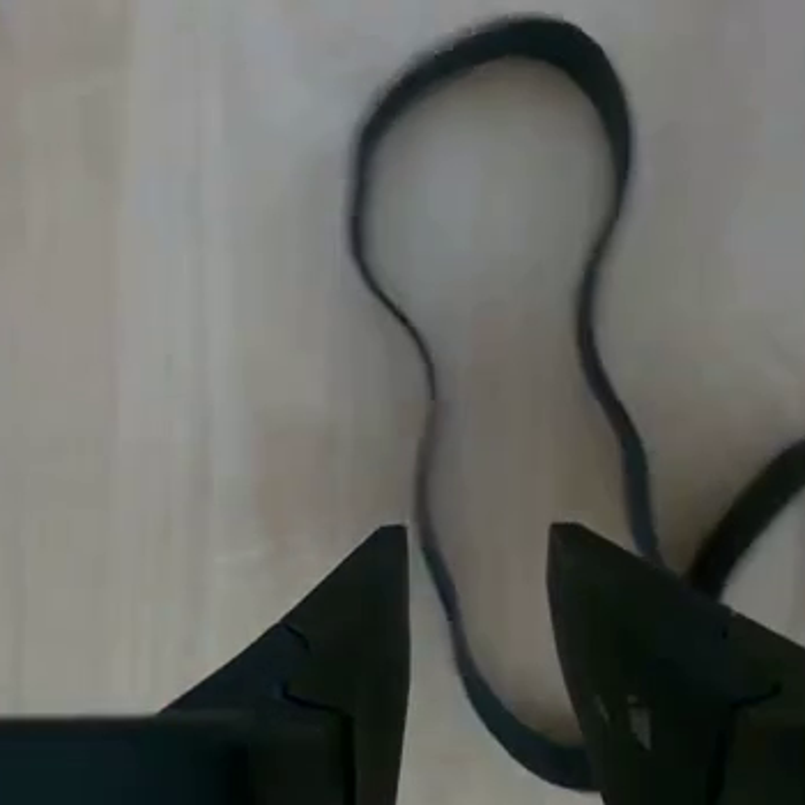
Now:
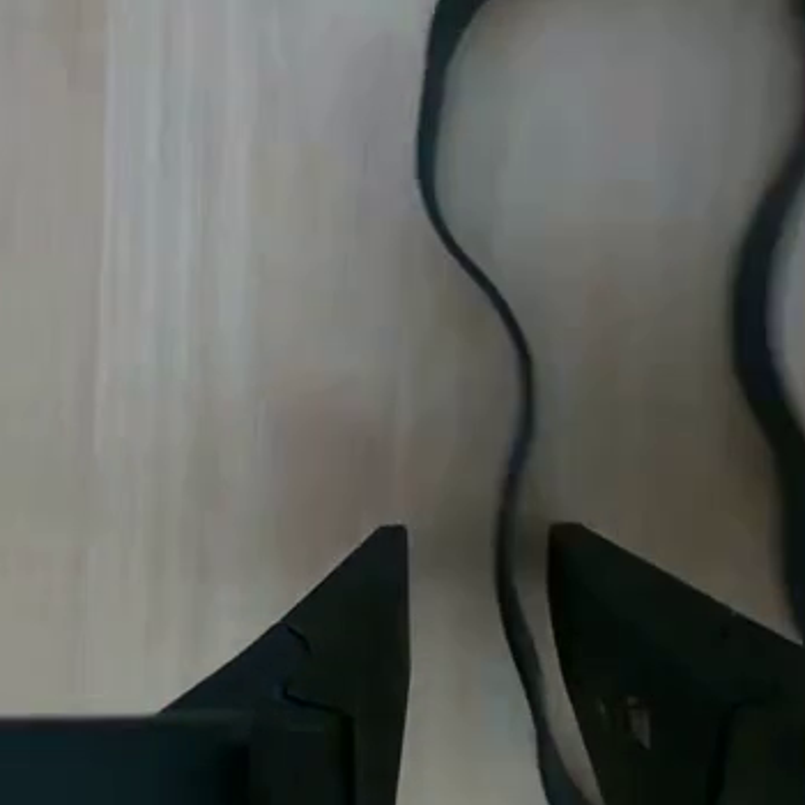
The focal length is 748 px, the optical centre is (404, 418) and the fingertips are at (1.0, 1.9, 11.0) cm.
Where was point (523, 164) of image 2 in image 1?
[425, 236]
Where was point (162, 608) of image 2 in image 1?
[172, 576]
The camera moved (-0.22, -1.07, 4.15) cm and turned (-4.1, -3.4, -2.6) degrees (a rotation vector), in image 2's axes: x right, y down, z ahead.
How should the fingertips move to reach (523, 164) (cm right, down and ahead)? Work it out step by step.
Same point in image 1: (425, 236)
Lens distortion: small
Corrected for the turn = (425, 236) rotated by (4.1, 3.4, 2.6) degrees = (480, 180)
Parallax in x = 480 - 523 = -43 px
Pixels from centre = 480 - 404 = 76 px
Depth = (focal length * move right - pixels from centre * move ahead) / parallax = (748 * (-0.22) - 76 * 4.15) / (-43) = (-164.56 - 315.4) / (-43) = -479.96 / (-43) = 11.2 cm
Right of the camera = (x - centre x) * depth / focal length = (523 - 404) * 11.2 / 748 = 1.8 cm
Down from the camera = (y - centre y) * depth / focal length = (164 - 418) * 11.2 / 748 = -3.8 cm
From the fingertips = (right, down, depth) - fingertips = (1.8, -3.8, 11.2) - (1.0, 1.9, 11.0) = (0.8, -5.7, 0.2) cm
Between the fingers? no
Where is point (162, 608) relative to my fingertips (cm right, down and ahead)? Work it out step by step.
Same point in image 1: (172, 576)
Lens distortion: small
Corrected for the turn = (172, 576) rotated by (4.1, 3.4, 2.6) degrees = (217, 509)
Parallax in y = 509 - 608 = -99 px
Pixels from centre = 509 - 418 = 91 px
Depth = (focal length * move down - pixels from centre * move ahead) / parallax = (748 * (-1.07) - 91 * 4.15) / (-99) = (-800.36 - 377.65) / (-99) = -1178.01 / (-99) = 11.9 cm
Right of the camera = (x - centre x) * depth / focal length = (162 - 404) * 11.9 / 748 = -3.9 cm
Down from the camera = (y - centre y) * depth / focal length = (608 - 418) * 11.9 / 748 = 3.0 cm
From the fingertips = (right, down, depth) - fingertips = (-3.9, 3.0, 11.9) - (1.0, 1.9, 11.0) = (-4.9, 1.1, 0.9) cm
Between the fingers? maybe
